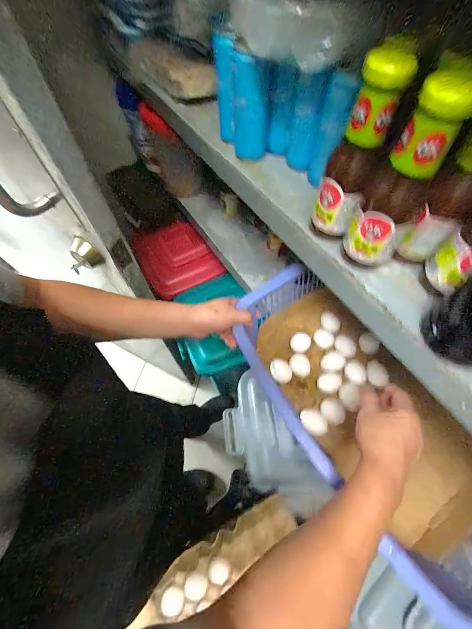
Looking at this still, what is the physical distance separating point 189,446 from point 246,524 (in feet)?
2.213

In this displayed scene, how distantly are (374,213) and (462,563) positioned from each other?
1.599 feet

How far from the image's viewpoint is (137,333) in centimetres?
41.6

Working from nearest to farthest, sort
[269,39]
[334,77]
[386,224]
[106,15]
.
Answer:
[386,224] < [334,77] < [269,39] < [106,15]

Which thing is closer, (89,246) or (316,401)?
(89,246)

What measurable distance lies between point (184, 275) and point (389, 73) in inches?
32.05

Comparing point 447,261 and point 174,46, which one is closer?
point 447,261

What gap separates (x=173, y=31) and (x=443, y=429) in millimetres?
957

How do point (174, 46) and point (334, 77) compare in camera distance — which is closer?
point (334, 77)

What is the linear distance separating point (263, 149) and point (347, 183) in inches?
10.40

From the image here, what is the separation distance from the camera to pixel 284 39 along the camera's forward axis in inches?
13.79

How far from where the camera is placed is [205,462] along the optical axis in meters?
1.140

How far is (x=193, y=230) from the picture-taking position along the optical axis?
96.0cm

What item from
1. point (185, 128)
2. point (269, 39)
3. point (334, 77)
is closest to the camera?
point (334, 77)

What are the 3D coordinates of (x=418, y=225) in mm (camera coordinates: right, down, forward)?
(203, -99, 288)

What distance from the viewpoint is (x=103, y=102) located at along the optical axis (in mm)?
779

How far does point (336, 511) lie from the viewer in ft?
0.925

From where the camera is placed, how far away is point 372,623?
1.771 feet

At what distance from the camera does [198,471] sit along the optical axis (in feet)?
3.730

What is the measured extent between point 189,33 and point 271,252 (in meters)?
0.485

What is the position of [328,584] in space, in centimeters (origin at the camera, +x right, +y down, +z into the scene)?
(8.3, 24.4, 23.3)

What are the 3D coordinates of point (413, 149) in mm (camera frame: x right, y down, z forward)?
(156, -145, 228)

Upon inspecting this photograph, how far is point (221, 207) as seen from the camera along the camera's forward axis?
82.0 cm
